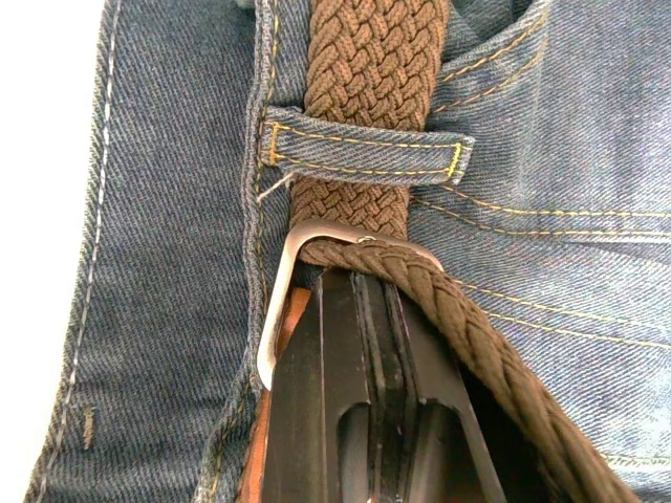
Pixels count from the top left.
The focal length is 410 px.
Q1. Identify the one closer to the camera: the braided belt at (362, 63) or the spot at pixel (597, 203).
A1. I'd say the braided belt at (362, 63).

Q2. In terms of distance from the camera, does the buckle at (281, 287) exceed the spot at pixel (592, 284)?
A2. Nope.

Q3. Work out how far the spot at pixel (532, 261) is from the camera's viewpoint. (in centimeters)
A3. Looks like 11 centimeters.

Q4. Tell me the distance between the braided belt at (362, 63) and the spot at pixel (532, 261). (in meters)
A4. 0.07 meters

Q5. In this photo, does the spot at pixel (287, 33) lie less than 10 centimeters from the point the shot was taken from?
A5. Yep.

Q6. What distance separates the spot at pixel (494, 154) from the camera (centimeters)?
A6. I'd say 11 centimeters.

